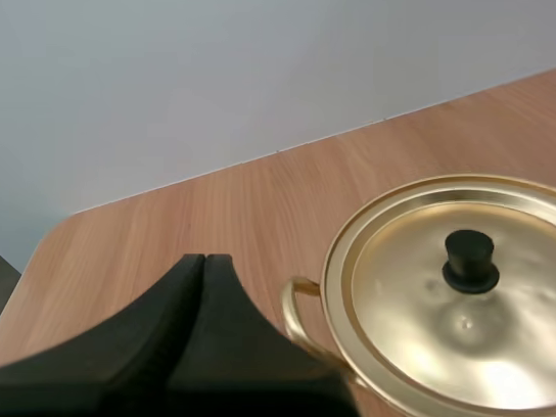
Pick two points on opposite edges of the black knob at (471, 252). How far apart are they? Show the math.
Real size ≈ 3.2 cm
Edge pixels: (471, 230), (471, 292)
Size in pixels = 292 - 230 = 62 px
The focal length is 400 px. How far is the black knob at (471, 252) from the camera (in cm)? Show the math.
Depth = focal length * real size / size in pixels = 400 * 3.2 / 62 = 20.6 cm
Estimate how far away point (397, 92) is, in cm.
47.7
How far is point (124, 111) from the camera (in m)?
0.472
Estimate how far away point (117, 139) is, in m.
0.492
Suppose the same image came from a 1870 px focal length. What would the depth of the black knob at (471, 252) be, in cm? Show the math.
Depth = focal length * real size / size in pixels = 1870 * 3.2 / 62 = 96.5 cm
